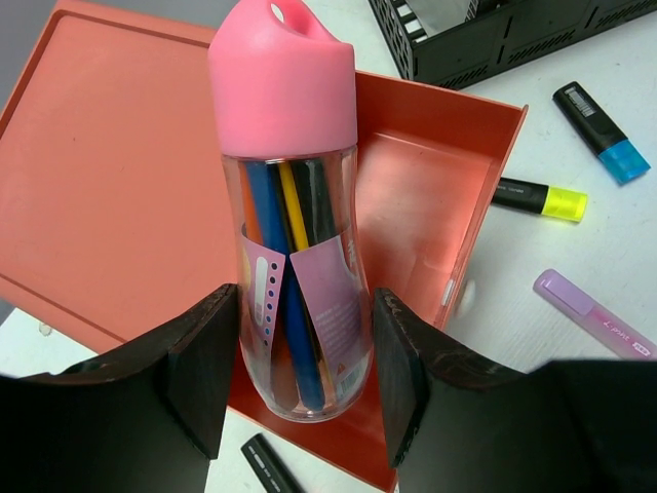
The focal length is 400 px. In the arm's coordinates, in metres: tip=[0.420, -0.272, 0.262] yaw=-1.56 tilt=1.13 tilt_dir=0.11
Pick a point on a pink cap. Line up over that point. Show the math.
Pink cap: at (281, 74)
Going straight down, the gripper lands at: (306, 295)
Error right in the picture ≈ 0.010 m (as if seen from straight overhead; perspective puts the point's pixel left of the landing spot)
Error up in the picture ≈ 0.048 m
Picture right, in the arm's axes = (cos(yaw), sin(yaw)) = (cos(-1.56), sin(-1.56)) = (0.011, -1.000)
Picture up, in the arm's axes = (-sin(yaw), cos(yaw)) = (1.000, 0.011)
Move = error right * picture right + error up * picture up = 0.010 * (0.011, -1.000) + 0.048 * (1.000, 0.011) = (0.048, -0.009) m
Goal = tip + move = (0.420, -0.272) + (0.048, -0.009) = (0.468, -0.281) m
Length of the move = sqrt(0.048^2 + (-0.009)^2) = 0.049 m
Lined up to begin with (within 0.02 m)? 0.049 >= 0.02, so no
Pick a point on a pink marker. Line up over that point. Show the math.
Pink marker: at (552, 287)
Going straight down, the gripper lands at: (306, 295)
Error right in the picture ≈ 0.155 m
Error up in the picture ≈ 0.031 m
Picture right, in the arm's axes = (cos(yaw), sin(yaw)) = (cos(-1.56), sin(-1.56)) = (0.011, -1.000)
Picture up, in the arm's axes = (-sin(yaw), cos(yaw)) = (1.000, 0.011)
Move = error right * picture right + error up * picture up = 0.155 * (0.011, -1.000) + 0.031 * (1.000, 0.011) = (0.033, -0.155) m
Goal = tip + move = (0.420, -0.272) + (0.033, -0.155) = (0.453, -0.427) m
Length of the move = sqrt(0.033^2 + (-0.155)^2) = 0.158 m
Lined up to begin with (within 0.02 m)? 0.158 >= 0.02, so no
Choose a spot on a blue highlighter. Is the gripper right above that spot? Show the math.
Blue highlighter: at (610, 144)
Going straight down, the gripper lands at: (306, 295)
Error right in the picture ≈ 0.216 m
Error up in the picture ≈ 0.156 m
Picture right, in the arm's axes = (cos(yaw), sin(yaw)) = (cos(-1.56), sin(-1.56)) = (0.011, -1.000)
Picture up, in the arm's axes = (-sin(yaw), cos(yaw)) = (1.000, 0.011)
Move = error right * picture right + error up * picture up = 0.216 * (0.011, -1.000) + 0.156 * (1.000, 0.011) = (0.158, -0.214) m
Goal = tip + move = (0.420, -0.272) + (0.158, -0.214) = (0.578, -0.486) m
Length of the move = sqrt(0.158^2 + (-0.214)^2) = 0.266 m
Lined up (within 0.02 m)? 0.266 >= 0.02, so no
